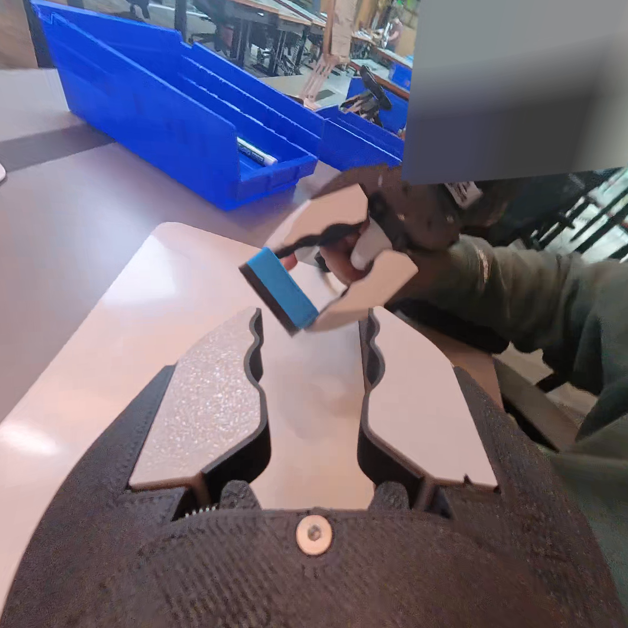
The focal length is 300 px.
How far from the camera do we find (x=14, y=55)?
2069mm

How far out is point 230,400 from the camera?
0.259 feet

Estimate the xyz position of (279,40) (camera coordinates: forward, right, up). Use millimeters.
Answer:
(3794, -406, 3242)

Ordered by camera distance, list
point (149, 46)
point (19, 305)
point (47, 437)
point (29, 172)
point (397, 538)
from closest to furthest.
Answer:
point (397, 538) → point (47, 437) → point (19, 305) → point (29, 172) → point (149, 46)

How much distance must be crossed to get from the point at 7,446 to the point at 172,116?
34.1 centimetres

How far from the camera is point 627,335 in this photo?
286 mm

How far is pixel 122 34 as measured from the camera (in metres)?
0.43

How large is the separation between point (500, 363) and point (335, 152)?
1.692 feet

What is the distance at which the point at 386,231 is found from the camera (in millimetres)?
233

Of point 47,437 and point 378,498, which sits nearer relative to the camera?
point 378,498

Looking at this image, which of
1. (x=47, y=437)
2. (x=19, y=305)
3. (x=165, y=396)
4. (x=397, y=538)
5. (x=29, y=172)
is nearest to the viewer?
(x=397, y=538)

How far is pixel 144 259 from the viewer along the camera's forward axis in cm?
28.6

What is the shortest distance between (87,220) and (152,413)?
0.30 metres

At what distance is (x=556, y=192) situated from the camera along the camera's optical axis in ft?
3.45

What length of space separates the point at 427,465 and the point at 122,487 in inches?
2.49

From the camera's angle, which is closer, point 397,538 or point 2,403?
point 397,538

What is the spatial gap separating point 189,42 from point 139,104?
12.376ft

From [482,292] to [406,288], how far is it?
0.587 ft

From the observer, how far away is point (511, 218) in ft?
3.43

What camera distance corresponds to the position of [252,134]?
52.4 cm

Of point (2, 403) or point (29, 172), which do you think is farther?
point (29, 172)

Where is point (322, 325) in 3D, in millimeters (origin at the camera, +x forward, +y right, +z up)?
(196, 6, -9)

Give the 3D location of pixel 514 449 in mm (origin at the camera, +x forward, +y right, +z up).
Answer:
(66, 46, -31)
